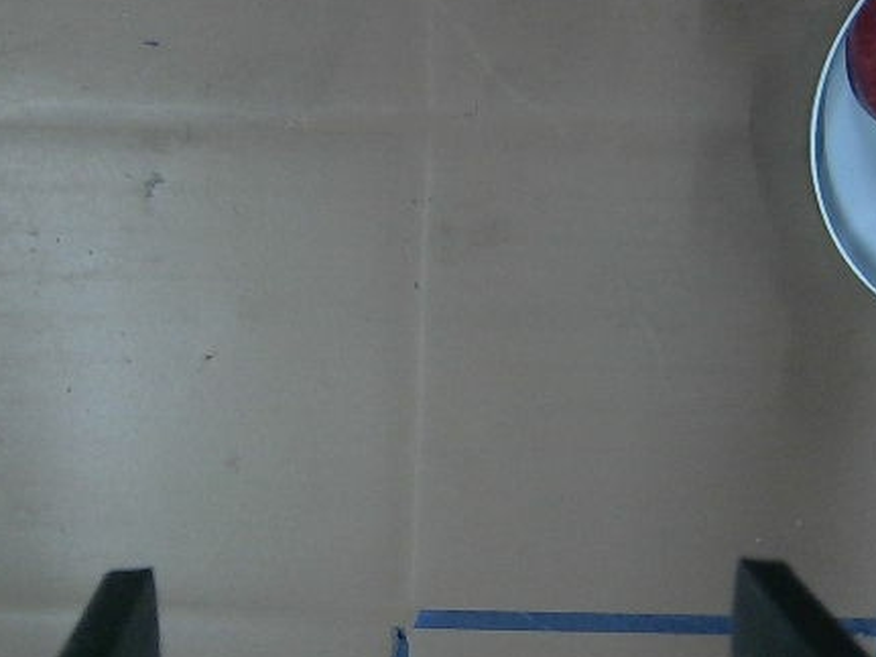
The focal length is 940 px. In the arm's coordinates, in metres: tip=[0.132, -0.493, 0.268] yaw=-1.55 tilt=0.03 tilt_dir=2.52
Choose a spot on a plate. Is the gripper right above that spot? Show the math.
Plate: at (874, 180)
Where the gripper would land: (410, 305)
Error right in the picture ≈ 0.203 m
Error up in the picture ≈ 0.053 m
Picture right, in the arm's axes = (cos(yaw), sin(yaw)) = (cos(-1.55), sin(-1.55)) = (0.021, -1.000)
Picture up, in the arm's axes = (-sin(yaw), cos(yaw)) = (1.000, 0.021)
Move = error right × picture right + error up × picture up = 0.203 × (0.021, -1.000) + 0.053 × (1.000, 0.021) = (0.057, -0.202) m
New position = tip + move = (0.132, -0.493) + (0.057, -0.202) = (0.189, -0.695) m
Length of the move = √(0.057² + (-0.202)²) = 0.210 m
Lined up (within 0.02 m)? 0.210 ≥ 0.02, so no
